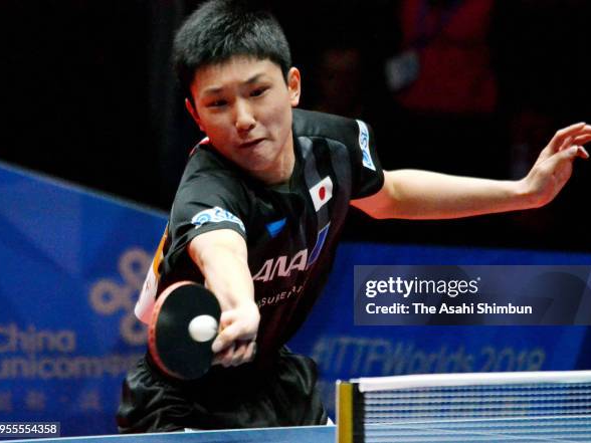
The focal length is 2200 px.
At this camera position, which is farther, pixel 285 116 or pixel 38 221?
pixel 38 221

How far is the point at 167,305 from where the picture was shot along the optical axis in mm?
4332

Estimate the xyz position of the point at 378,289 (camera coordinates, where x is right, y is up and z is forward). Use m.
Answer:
(0.35, -0.29, 9.41)

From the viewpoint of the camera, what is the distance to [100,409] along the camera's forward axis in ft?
29.6

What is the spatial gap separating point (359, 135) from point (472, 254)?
9.15ft

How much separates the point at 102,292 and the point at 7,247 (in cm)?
43

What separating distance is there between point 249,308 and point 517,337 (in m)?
5.17

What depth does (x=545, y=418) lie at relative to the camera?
501cm

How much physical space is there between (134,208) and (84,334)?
0.55m

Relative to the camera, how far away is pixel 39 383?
29.0ft

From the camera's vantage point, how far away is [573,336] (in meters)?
9.80

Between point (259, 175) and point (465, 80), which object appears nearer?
point (259, 175)

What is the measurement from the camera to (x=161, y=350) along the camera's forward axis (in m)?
4.34

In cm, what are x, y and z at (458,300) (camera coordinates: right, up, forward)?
(71, -35, 958)

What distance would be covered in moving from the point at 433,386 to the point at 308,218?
167cm

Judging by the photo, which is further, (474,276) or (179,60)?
(474,276)

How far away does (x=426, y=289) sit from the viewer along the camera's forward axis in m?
9.53

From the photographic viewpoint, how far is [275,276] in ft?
20.6

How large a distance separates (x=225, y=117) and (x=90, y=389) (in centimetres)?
326

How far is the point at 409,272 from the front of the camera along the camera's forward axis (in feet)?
31.1

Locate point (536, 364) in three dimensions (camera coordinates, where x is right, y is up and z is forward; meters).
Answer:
(1.07, -0.63, 9.73)
